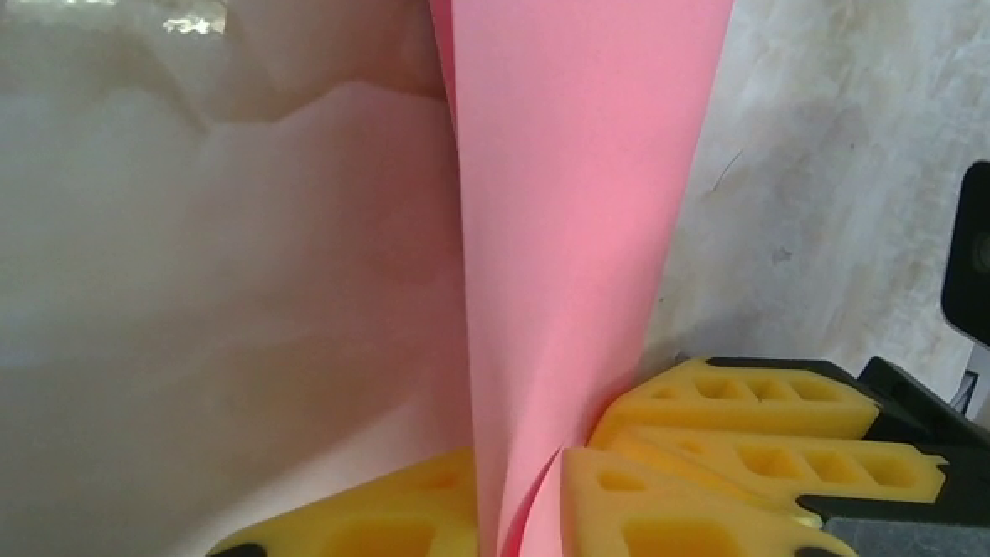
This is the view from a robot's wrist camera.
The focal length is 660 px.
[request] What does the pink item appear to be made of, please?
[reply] It looks like paper
[request] How far do I shift left or right to line up with the paper located at column 571, row 165 in cm? Leave out the unit. Use signs: + is left.
[reply] -0.6
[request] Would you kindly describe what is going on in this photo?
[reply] Yellow gripper fingers with black parts are at the bottom of the view, holding a folded pink sheet that extends up to the top of the photo. Behind it is a pale, mottled surface, with a creased, brownish sheet-like area on the left. Part of a black object with rounded corners is visible at the right edge.
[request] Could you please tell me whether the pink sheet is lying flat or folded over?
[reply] Folded over
